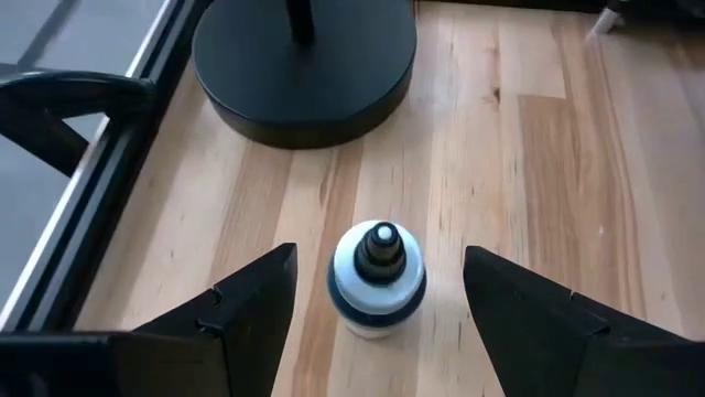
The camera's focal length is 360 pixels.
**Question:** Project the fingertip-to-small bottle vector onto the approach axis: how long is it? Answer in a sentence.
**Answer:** I'd say 0.015 metres.

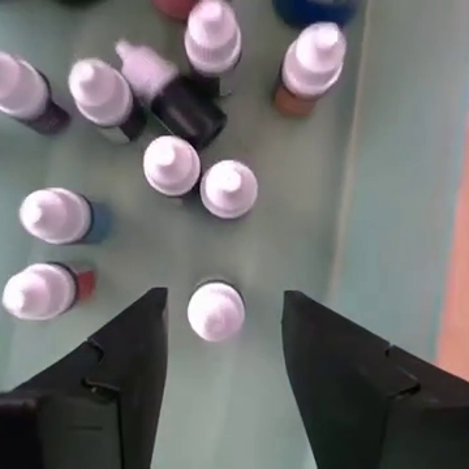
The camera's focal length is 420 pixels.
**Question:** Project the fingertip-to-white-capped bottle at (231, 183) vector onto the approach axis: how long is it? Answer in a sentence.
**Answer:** I'd say 0.020 metres.

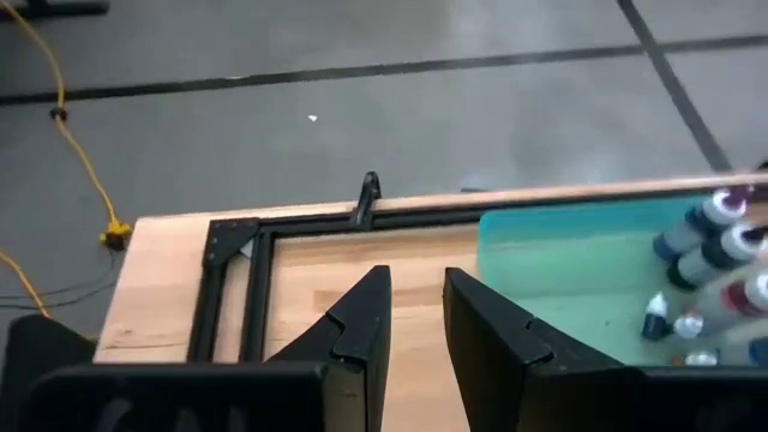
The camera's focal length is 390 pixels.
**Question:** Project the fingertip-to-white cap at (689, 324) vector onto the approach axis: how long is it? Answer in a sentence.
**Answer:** I'd say 0.212 metres.

